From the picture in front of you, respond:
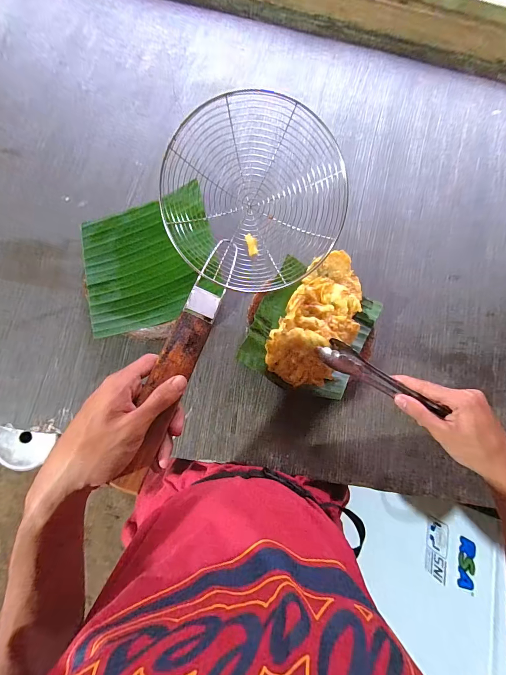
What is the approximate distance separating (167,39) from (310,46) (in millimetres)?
258

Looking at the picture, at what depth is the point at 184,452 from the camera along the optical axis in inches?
17.62

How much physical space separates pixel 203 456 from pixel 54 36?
29.41 inches

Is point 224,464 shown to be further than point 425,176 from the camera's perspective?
No

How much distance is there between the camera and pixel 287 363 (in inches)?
17.10

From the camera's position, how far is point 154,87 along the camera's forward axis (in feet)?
1.784

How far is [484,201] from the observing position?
56.5 centimetres

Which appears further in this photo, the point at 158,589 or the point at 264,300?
the point at 264,300

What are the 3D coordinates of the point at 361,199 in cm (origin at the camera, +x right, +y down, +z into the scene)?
(18.5, -23.4, 54.2)

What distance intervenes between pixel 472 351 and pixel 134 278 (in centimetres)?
53.9

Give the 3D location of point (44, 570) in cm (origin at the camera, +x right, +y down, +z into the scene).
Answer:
(-16.9, 18.9, 25.9)

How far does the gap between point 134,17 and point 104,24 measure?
0.053 meters

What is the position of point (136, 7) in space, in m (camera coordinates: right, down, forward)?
(-0.207, -0.585, 0.565)

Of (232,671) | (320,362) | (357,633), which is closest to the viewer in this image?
(232,671)

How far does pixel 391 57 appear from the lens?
0.605 metres

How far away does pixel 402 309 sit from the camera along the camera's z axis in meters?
0.515

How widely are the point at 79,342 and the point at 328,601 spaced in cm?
42.1

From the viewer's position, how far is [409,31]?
58.4 cm

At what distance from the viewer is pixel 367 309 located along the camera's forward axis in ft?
1.558

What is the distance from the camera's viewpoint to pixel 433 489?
47.2 centimetres

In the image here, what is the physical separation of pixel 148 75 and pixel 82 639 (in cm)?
73.5

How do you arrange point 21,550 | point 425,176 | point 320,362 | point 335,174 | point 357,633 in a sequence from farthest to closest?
point 425,176, point 320,362, point 335,174, point 21,550, point 357,633

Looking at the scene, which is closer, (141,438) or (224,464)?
(141,438)
